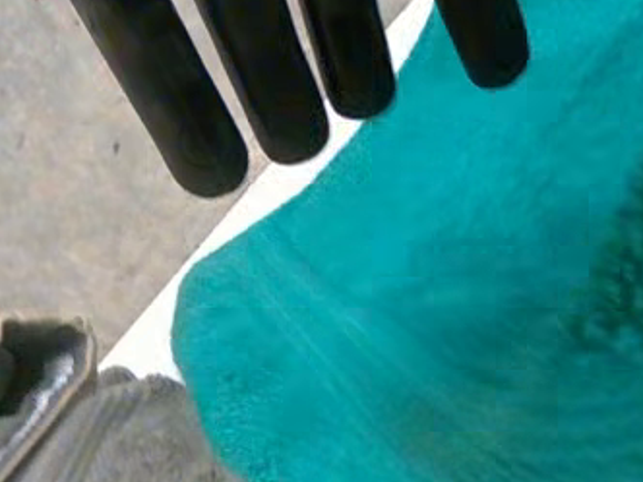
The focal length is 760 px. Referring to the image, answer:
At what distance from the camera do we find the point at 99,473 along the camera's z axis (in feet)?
0.969

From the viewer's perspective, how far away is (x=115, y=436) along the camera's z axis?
0.314 metres

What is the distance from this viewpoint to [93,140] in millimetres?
614

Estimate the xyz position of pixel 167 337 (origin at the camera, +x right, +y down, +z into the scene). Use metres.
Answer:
(-0.099, 0.063, 0.522)

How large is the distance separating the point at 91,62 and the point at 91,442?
1.237 feet

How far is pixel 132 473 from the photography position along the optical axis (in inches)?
11.67

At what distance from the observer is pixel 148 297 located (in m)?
0.642

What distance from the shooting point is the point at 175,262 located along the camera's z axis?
64.5 cm

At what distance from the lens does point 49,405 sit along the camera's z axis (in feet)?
1.040

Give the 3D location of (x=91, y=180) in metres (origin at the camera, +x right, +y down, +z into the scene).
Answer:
(-0.174, -0.047, 0.618)

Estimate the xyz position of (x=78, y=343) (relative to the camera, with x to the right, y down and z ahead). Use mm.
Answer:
(-100, 43, 336)

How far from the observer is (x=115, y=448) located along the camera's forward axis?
309 millimetres

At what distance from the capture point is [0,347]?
0.312 m

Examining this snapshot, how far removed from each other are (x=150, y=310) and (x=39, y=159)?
5.54 inches
